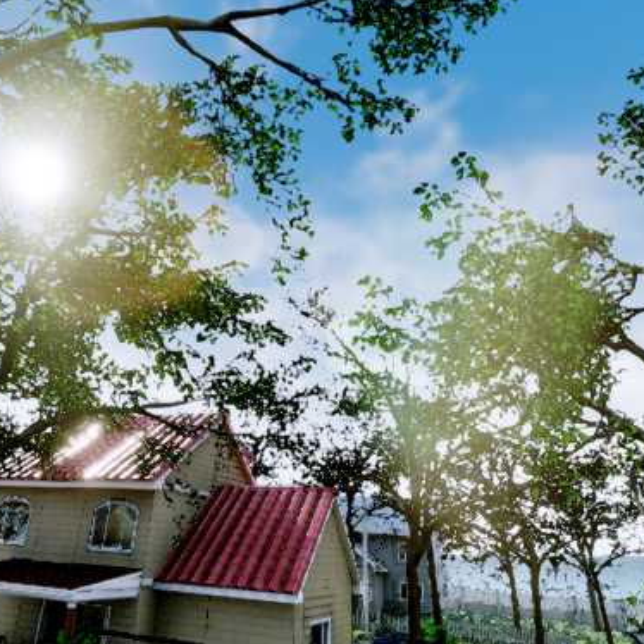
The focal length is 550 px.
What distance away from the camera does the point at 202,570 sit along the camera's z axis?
62.7 ft

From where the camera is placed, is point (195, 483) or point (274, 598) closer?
point (274, 598)

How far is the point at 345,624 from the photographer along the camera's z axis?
22.2 metres

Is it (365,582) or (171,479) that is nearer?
(171,479)

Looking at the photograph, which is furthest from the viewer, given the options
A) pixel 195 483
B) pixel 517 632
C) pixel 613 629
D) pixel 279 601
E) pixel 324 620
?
pixel 613 629

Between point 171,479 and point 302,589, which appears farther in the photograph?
point 171,479

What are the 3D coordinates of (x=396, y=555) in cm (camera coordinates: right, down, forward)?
(618, 1998, 5163)

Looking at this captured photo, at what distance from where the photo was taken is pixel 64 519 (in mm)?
20623

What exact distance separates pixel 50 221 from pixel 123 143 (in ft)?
26.0

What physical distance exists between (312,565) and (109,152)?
15.6 metres

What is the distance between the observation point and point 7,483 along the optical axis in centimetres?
2151

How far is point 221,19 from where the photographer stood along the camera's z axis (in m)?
15.5

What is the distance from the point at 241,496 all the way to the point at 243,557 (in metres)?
3.22

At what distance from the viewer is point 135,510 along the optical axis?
20.0m

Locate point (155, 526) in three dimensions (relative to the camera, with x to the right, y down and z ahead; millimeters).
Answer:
(-5895, 6973, 19690)

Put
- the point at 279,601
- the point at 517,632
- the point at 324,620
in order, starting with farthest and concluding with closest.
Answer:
the point at 517,632, the point at 324,620, the point at 279,601

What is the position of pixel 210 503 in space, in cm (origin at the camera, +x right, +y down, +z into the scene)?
(-454, 706, 2253)

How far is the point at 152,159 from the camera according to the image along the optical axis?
32.6 feet

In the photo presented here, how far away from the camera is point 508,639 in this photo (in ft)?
131

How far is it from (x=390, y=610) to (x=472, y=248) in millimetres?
49831

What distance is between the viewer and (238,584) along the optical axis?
1827cm

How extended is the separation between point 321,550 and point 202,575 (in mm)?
4244

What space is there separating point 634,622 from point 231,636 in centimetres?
1469
